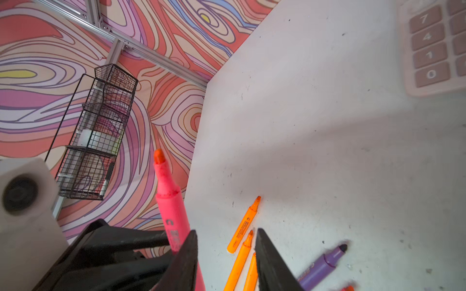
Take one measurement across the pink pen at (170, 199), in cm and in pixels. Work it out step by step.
True size ~ 1.4 cm
Edge pixels: (157, 203), (181, 197)
Apparent size = sqrt((181 - 157)**2 + (203 - 197)**2) = 25 px
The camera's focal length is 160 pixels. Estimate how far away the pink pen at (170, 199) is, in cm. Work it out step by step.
Distance from the camera = focal length * true size / apparent size = 160 * 1.4 / 25 = 9.0 cm
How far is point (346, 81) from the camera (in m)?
0.214
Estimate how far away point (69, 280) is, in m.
0.101
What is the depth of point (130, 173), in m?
0.606
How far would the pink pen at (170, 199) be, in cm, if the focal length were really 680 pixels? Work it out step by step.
Distance from the camera = focal length * true size / apparent size = 680 * 1.4 / 25 = 38.1 cm
